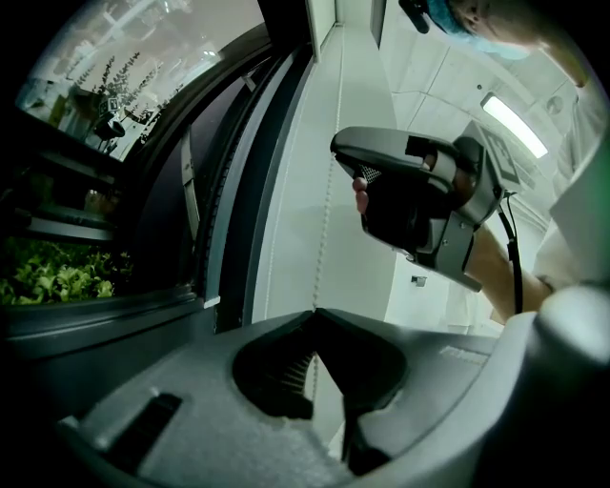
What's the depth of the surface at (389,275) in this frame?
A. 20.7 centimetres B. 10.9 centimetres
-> A.
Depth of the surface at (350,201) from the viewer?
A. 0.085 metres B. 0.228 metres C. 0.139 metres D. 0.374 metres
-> B.
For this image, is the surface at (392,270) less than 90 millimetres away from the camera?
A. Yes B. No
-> B.
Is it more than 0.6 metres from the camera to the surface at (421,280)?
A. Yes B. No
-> A.
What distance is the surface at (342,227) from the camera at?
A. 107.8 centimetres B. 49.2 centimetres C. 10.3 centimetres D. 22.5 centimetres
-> D.
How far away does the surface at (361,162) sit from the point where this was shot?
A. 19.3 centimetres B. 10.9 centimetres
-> B.
